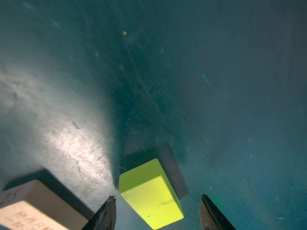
Q1. Let me know the depth of the lime block at (150, 194). Use cm. Round it. Just the number.
A1. 8

Q2. Checking: how far is point (6, 138) from my camera right now (cm)? Round it. Just the number.
A2. 7

Q3. I'd like to know the distance between point (193, 145) and the lime block at (150, 194). Use cm. Round it. Just the number.
A3. 4

Q4. Point (184, 46) is how far from the camera (cm)? Round it. Just the number.
A4. 6

Q5. depth of point (242, 16)
Use cm. Round it. Just the number.
A5. 6

Q6. What's the depth to point (193, 145) (cm)? Round it. Just the number.
A6. 9

Q7. How far off is point (169, 164) from whoever took this picture (cm)? Round it. Just the number.
A7. 10

Q8. Report the depth value at point (13, 194). Use cm. Round it. Just the number.
A8. 8

